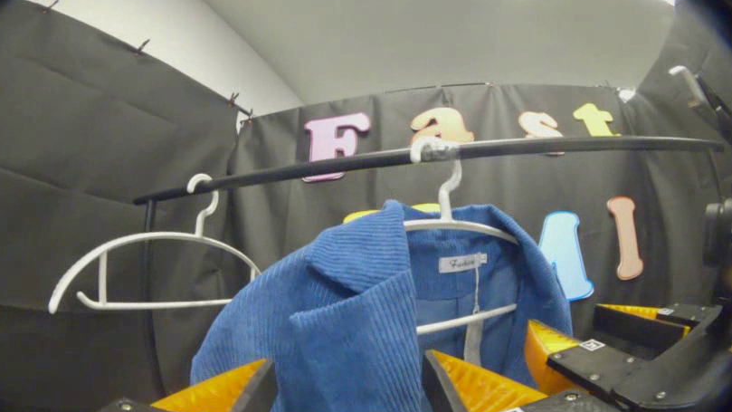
Q: Depth check: which is nearer the camera, the black rail at <575, 145> or the blue corduroy jacket at <340, 337>?
A: blue corduroy jacket
Q: Which one is less deep in the scene, the point at <549, 173> or the point at <274, 318>?
A: point at <274, 318>
Q: The point at <324, 118>: more than 120 inches from the lens or not? Yes or no?
A: no
